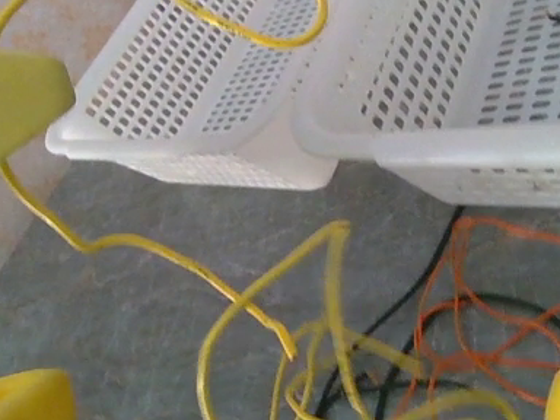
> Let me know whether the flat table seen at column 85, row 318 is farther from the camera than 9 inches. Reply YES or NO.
YES.
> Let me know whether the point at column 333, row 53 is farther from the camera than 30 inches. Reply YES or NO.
NO.
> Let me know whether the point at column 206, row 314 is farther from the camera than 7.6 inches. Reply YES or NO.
YES.
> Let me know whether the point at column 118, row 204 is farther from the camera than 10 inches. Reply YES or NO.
YES.
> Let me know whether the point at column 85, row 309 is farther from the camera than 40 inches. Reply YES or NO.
NO.
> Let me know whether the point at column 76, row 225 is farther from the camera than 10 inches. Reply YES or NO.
YES.
